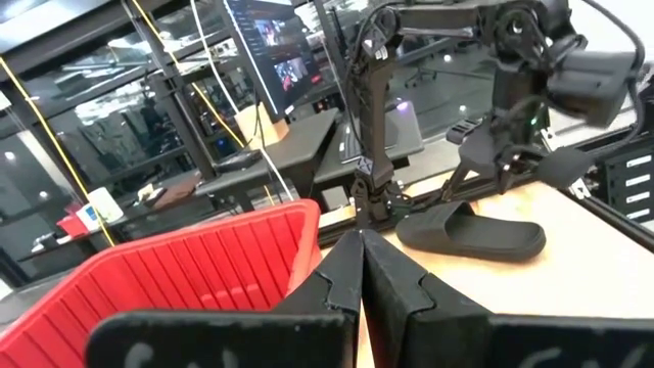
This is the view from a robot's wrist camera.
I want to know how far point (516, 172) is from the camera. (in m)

0.448 metres or so.

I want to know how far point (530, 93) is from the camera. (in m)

0.394 metres or so.

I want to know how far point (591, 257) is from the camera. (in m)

0.491 metres or so.

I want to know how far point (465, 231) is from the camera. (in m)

0.596 metres or so.

